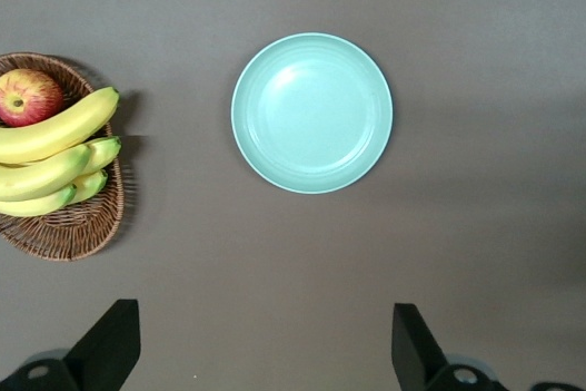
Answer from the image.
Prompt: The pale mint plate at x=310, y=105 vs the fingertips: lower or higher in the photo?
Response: Higher.

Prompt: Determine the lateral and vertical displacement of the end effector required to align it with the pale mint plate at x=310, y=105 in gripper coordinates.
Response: Right 0.031 m, then up 0.104 m.

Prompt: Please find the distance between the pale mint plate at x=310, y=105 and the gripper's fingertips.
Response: 0.410 m.

